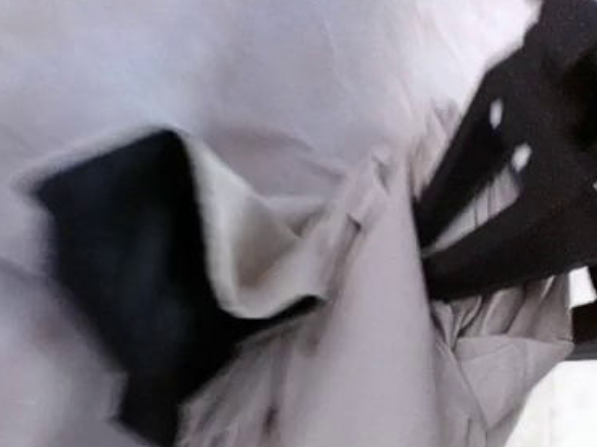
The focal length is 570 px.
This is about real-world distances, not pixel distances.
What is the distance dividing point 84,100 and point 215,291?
2.65 inches

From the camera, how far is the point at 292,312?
0.158 meters

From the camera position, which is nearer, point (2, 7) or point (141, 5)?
point (2, 7)

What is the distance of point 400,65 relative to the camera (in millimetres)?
227

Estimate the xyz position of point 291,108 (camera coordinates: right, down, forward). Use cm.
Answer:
(-0.2, -3.9, 19.2)

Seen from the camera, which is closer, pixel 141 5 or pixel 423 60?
pixel 141 5

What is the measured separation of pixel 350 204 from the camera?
0.178 metres

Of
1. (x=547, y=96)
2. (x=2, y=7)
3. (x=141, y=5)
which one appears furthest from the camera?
(x=141, y=5)

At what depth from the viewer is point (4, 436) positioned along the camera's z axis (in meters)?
0.123

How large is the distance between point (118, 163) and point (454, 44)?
6.87 inches

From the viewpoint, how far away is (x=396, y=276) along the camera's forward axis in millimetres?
156

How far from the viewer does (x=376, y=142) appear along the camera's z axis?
0.683ft

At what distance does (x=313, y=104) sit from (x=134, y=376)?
0.111m

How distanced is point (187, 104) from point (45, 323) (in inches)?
3.13

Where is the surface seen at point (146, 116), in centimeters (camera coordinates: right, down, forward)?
(-4.5, -3.2, 16.4)

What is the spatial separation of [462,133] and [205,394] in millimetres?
105

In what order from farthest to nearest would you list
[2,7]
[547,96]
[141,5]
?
[141,5]
[2,7]
[547,96]

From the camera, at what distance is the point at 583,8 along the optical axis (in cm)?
11.6

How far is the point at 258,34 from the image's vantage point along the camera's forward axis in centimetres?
19.4

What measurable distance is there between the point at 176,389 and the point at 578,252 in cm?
10.7

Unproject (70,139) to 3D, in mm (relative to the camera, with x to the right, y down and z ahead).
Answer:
(-64, -24, 151)

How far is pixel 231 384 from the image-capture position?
0.153m

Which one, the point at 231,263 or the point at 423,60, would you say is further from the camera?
the point at 423,60
